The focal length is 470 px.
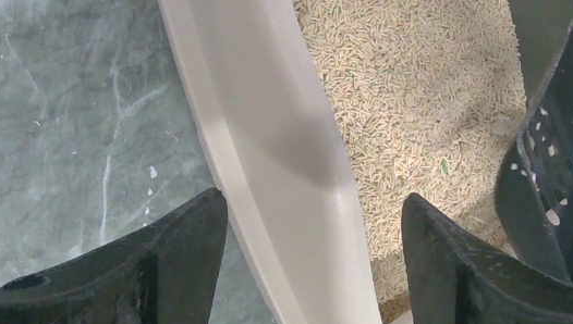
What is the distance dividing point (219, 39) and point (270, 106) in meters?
0.04

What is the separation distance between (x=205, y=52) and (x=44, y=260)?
0.13 meters

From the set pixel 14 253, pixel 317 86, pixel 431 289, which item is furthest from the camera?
pixel 14 253

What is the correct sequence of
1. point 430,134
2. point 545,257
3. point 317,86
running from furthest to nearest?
1. point 430,134
2. point 545,257
3. point 317,86

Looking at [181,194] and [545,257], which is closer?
[545,257]

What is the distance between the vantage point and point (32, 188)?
0.795 ft

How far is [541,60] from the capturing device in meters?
0.34

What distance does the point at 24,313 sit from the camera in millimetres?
56

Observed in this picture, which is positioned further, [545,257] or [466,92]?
[466,92]

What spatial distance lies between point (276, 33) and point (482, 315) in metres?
0.13

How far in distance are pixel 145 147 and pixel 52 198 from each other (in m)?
0.05

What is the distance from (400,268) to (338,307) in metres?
0.12

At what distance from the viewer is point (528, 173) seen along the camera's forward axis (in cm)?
18.6

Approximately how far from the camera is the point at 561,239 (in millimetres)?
240

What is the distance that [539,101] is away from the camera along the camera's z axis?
21.8cm

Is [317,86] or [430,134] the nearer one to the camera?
[317,86]

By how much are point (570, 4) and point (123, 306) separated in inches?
13.68

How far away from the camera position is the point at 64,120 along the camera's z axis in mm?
243

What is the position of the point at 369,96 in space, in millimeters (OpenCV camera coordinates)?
(54, -43, 299)

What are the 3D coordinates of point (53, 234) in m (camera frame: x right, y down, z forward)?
(-0.116, 0.036, 0.250)

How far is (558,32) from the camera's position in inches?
12.63

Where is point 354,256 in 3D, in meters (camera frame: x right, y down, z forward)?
(0.030, 0.041, 0.204)

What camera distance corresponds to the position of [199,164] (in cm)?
27.6
